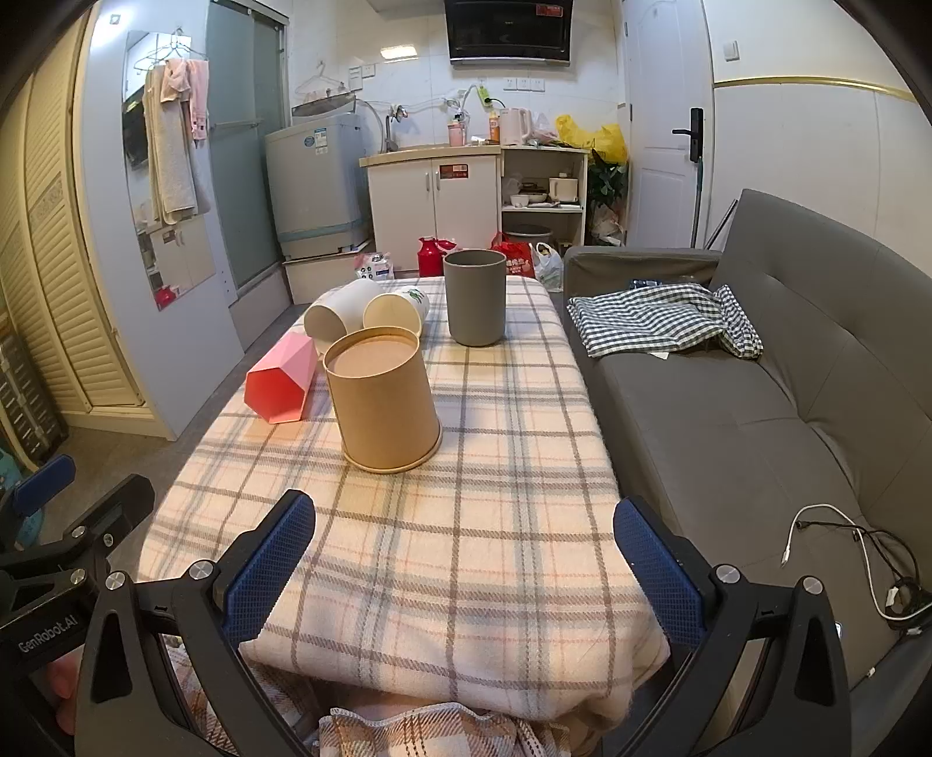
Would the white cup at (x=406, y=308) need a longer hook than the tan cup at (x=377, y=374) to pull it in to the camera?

Yes

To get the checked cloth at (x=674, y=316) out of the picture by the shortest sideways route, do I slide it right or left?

Right

